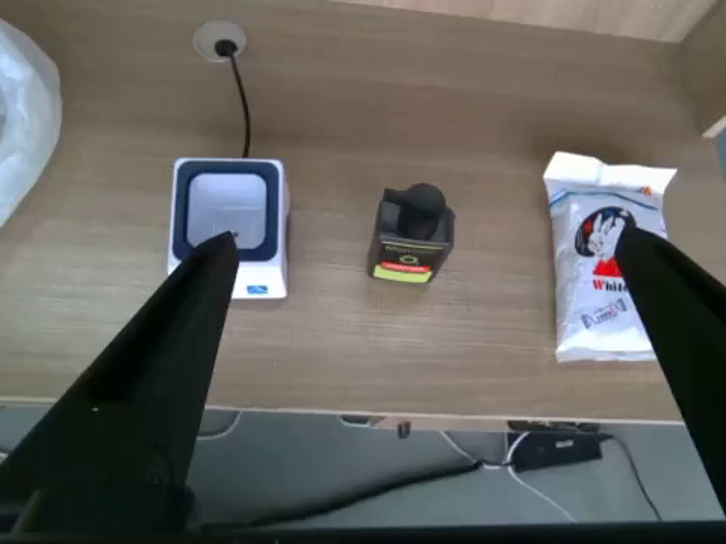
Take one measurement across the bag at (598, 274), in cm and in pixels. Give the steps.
Physical span ≈ 20.1 cm
Opposite edges: (589, 358), (610, 166)
Span in pixels = sqrt((610 - 589)^2 + (358 - 166)^2) = 193 px
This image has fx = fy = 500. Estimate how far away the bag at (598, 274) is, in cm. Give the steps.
Depth = focal length * physical span / span in pixels = 500 * 20.1 / 193 = 52.1 cm
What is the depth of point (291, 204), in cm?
49.3
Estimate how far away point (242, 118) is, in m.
0.522
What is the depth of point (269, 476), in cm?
111.0
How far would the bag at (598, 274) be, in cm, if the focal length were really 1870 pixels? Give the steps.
Depth = focal length * physical span / span in pixels = 1870 * 20.1 / 193 = 194.8 cm
